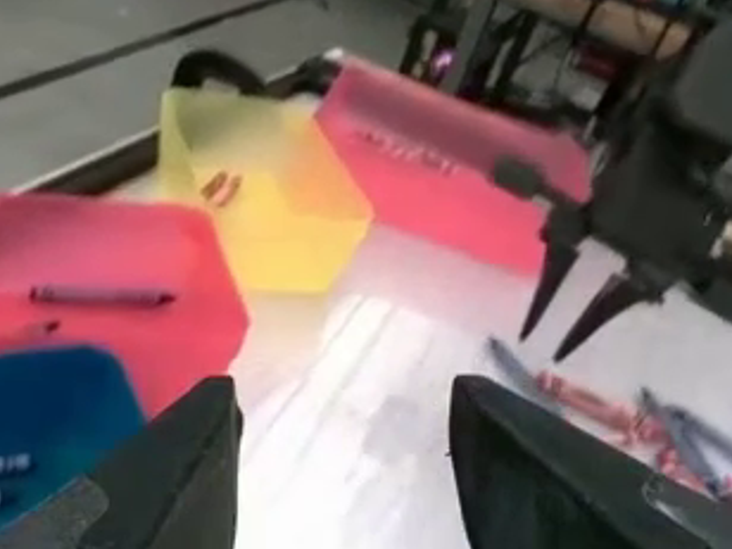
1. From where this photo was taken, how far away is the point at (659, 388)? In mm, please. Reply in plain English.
That's 615 millimetres.
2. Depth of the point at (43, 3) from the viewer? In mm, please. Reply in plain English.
Around 2577 millimetres.
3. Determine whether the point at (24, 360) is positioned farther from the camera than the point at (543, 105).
no
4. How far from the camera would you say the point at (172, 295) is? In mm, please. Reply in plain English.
Approximately 486 millimetres.
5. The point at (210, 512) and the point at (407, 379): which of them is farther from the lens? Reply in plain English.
The point at (407, 379), I'd say.
